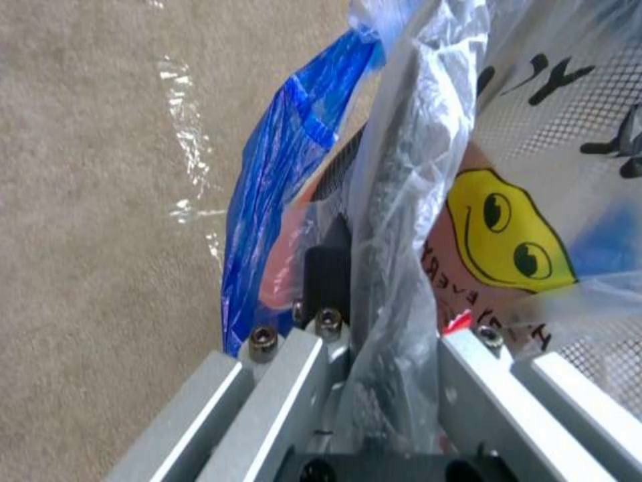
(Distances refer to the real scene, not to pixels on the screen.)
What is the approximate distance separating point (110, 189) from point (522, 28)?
45.8 cm

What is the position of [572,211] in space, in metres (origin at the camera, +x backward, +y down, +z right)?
(-0.181, -0.012, 0.141)

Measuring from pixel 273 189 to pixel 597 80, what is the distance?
165 mm

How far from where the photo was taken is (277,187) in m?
0.154

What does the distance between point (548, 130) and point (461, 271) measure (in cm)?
8.3

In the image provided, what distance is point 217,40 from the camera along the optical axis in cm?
55.0

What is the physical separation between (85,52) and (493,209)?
0.528 metres

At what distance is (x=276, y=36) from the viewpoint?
0.615m

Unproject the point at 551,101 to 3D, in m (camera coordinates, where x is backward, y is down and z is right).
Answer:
(-0.174, -0.056, 0.124)

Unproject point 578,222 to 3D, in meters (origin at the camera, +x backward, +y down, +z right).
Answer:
(-0.180, -0.007, 0.144)

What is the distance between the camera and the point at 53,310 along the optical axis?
1.213 ft

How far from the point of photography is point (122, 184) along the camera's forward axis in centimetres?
43.2

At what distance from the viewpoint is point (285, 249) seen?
152 millimetres

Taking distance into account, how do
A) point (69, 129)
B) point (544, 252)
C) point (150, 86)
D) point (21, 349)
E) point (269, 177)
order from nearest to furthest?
point (269, 177)
point (544, 252)
point (21, 349)
point (69, 129)
point (150, 86)

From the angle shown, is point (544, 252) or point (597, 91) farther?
point (544, 252)

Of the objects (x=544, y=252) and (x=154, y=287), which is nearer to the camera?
(x=544, y=252)

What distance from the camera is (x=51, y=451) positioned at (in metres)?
0.342

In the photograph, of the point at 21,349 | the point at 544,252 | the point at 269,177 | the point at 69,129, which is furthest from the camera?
the point at 69,129

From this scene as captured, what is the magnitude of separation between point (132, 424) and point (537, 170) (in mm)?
438

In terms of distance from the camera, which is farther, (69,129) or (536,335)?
(69,129)

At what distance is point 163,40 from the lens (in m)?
0.504

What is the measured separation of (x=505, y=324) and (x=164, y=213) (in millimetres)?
416

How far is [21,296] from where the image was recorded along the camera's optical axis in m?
0.360
